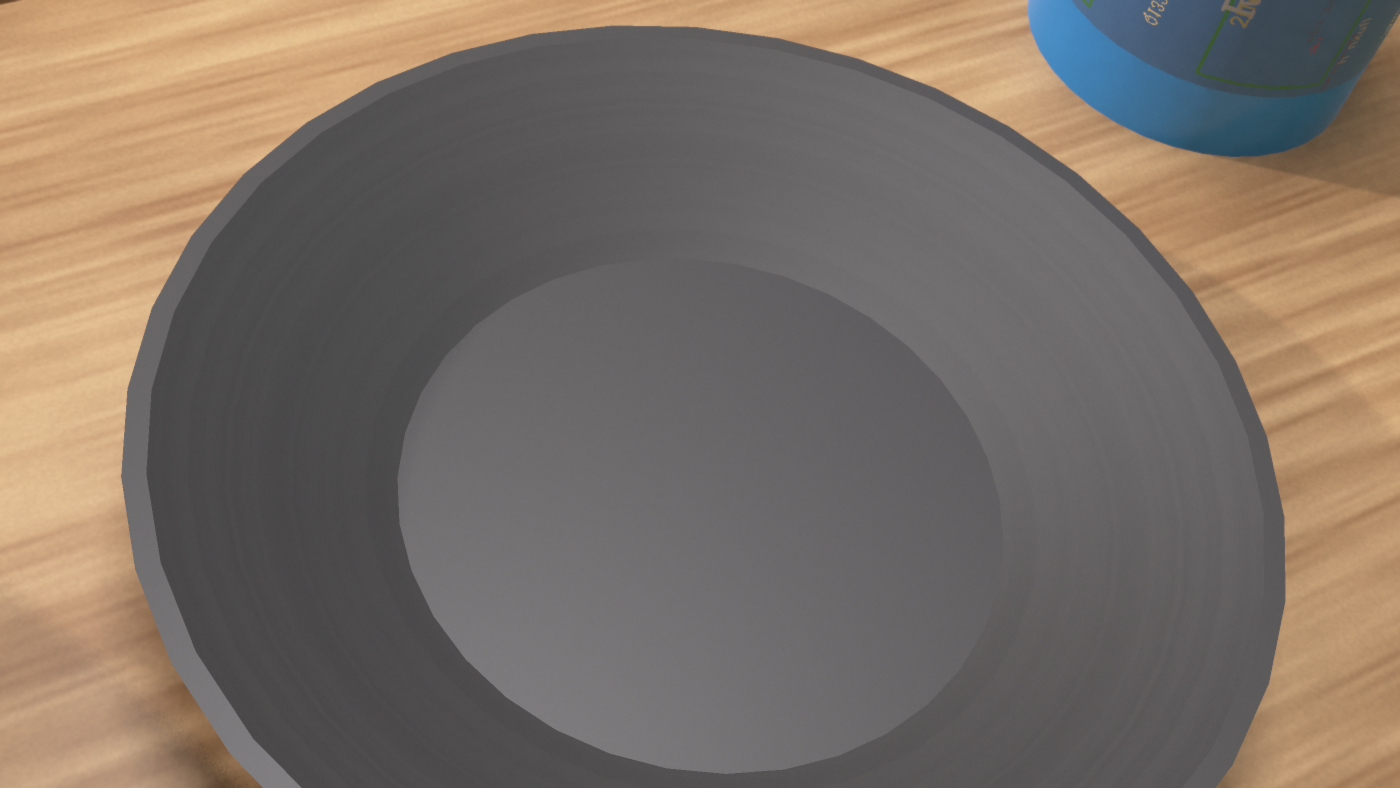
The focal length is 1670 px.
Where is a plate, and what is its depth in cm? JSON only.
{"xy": [695, 443], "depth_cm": 24.7}
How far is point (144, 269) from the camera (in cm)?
25.6
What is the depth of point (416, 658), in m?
0.216
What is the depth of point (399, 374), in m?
0.244
